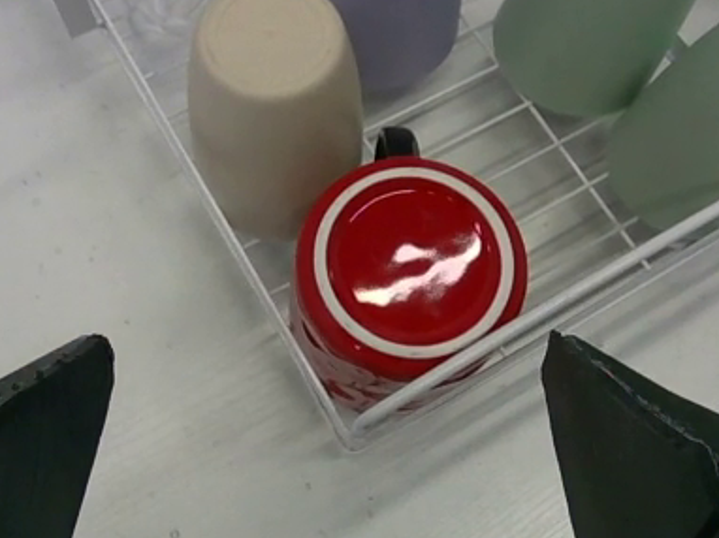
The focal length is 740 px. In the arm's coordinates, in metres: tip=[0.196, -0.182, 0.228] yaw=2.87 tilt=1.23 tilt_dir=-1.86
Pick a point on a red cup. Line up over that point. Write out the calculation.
Red cup: at (407, 268)
Spot straight below the gripper: (319, 486)
Error right in the picture ~ 0.029 m
Error up in the picture ~ 0.061 m
Picture right, in the arm's axes = (cos(yaw), sin(yaw)) = (cos(2.87), sin(2.87)) = (-0.963, 0.268)
Picture up, in the arm's axes = (-sin(yaw), cos(yaw)) = (-0.268, -0.963)
Move = error right * picture right + error up * picture up = 0.029 * (-0.963, 0.268) + 0.061 * (-0.268, -0.963) = (-0.044, -0.051) m
New position = tip + move = (0.196, -0.182) + (-0.044, -0.051) = (0.152, -0.233) m
Distance to move = sqrt((-0.044)**2 + (-0.051)**2) = 0.067 m
Lined up to begin with (within 0.02 m)? 0.067 >= 0.02, so no
